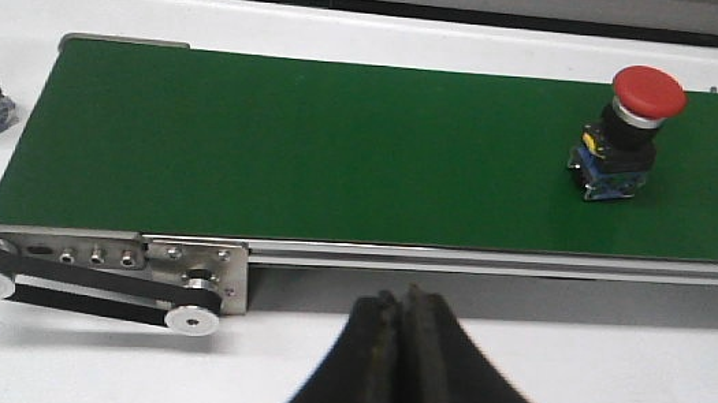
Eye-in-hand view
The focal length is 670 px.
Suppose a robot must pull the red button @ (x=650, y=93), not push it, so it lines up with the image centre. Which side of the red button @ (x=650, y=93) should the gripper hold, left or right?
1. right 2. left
2.
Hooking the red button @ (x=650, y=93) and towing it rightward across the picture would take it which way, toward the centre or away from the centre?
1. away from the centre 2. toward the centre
1.
